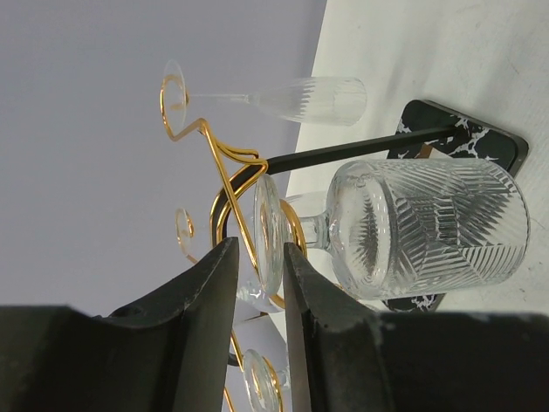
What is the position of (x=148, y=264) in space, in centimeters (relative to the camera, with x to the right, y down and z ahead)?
(-24.2, 11.2, 65.5)

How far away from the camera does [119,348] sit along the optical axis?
44 mm

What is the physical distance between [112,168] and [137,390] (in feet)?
1.750

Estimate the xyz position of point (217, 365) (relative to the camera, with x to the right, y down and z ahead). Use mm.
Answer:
(-16, 46, 99)

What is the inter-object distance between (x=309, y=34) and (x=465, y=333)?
0.606m

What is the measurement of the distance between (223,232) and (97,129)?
32.7 centimetres

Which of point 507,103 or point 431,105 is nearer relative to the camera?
point 507,103

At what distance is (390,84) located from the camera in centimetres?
44.1

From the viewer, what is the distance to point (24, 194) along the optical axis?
0.481 meters

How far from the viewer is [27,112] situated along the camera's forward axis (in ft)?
1.419

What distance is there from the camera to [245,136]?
610 millimetres

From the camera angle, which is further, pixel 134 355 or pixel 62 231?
pixel 62 231

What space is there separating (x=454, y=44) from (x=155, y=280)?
2.051ft

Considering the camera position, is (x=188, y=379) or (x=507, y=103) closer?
(x=188, y=379)

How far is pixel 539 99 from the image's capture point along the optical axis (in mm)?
301

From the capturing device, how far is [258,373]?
0.801 ft

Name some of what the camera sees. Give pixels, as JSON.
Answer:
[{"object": "wine glass rack", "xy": [224, 170]}]

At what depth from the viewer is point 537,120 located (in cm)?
30.4
